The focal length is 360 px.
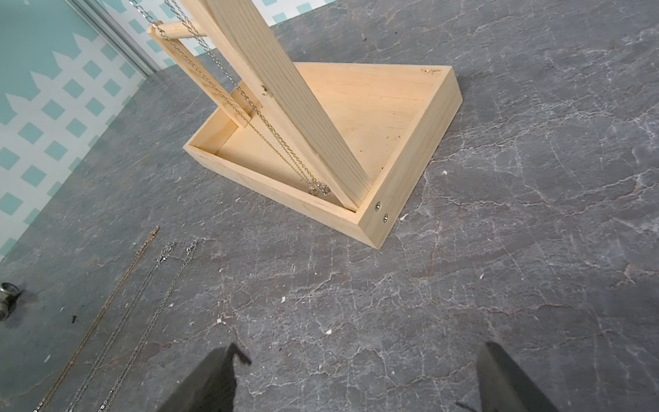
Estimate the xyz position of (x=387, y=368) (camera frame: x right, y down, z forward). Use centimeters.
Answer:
(3.7, 9.2, 22.6)

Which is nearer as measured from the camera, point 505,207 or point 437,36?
point 505,207

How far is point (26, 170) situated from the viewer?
713mm

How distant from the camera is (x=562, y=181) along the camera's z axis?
0.226 meters

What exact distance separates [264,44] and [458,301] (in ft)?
0.587

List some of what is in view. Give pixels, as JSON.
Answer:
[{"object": "hanging chain", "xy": [133, 0]}]

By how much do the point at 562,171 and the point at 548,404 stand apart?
203mm

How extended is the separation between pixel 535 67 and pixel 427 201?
148 millimetres

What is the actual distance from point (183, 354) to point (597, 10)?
451 mm

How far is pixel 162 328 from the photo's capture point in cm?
35.1

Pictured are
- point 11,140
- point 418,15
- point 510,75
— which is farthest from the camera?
point 11,140

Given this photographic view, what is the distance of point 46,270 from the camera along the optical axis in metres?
0.544

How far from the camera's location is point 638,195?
0.199 meters

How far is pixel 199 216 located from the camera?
42.3 centimetres

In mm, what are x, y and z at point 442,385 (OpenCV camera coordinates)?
(65, 93, 205)

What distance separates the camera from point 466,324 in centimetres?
21.4

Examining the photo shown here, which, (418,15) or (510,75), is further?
(418,15)

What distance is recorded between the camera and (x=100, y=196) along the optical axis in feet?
1.967
